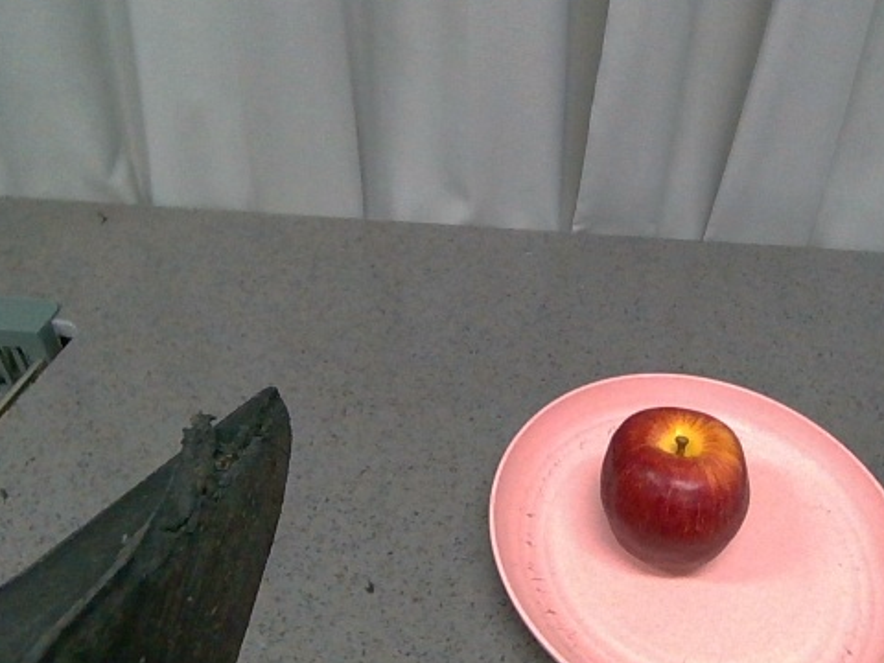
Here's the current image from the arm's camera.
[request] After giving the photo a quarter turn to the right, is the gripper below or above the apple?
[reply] Above
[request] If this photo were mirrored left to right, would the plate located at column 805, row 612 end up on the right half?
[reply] No
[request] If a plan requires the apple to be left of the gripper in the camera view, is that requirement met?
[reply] No
